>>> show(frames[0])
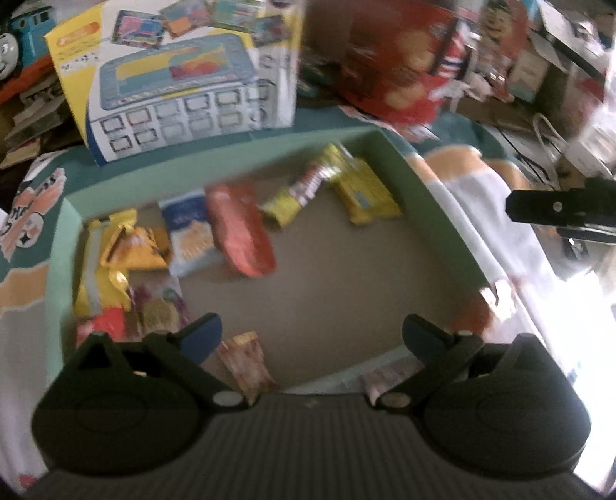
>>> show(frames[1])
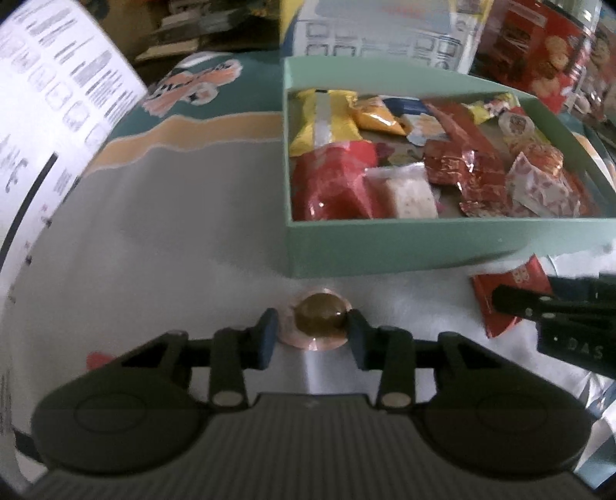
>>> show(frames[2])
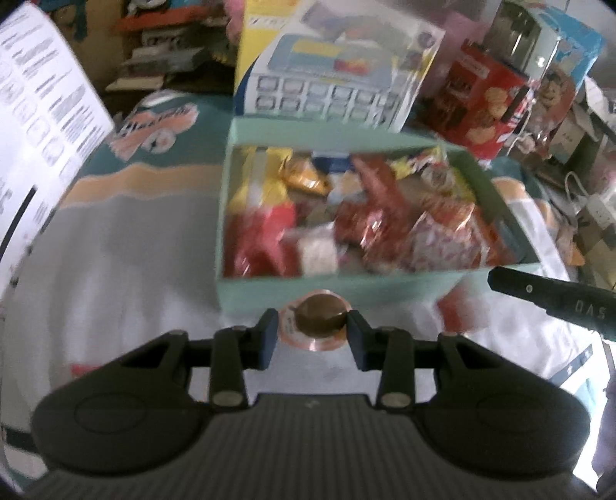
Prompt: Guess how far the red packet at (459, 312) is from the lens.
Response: ~10.8 inches

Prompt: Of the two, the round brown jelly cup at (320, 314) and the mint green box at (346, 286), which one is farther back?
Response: the mint green box

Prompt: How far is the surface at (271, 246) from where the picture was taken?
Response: ~9.8 inches

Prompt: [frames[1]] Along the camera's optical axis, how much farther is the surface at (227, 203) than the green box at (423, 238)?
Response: ~2.4 inches

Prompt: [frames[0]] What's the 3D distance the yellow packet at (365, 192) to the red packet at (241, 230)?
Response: ~5.4 inches

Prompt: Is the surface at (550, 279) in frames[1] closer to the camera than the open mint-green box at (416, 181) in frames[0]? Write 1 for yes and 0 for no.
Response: 1

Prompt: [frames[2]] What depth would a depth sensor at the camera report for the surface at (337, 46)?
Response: ~14.0 inches

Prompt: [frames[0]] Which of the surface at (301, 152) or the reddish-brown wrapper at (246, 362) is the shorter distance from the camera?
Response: the reddish-brown wrapper at (246, 362)

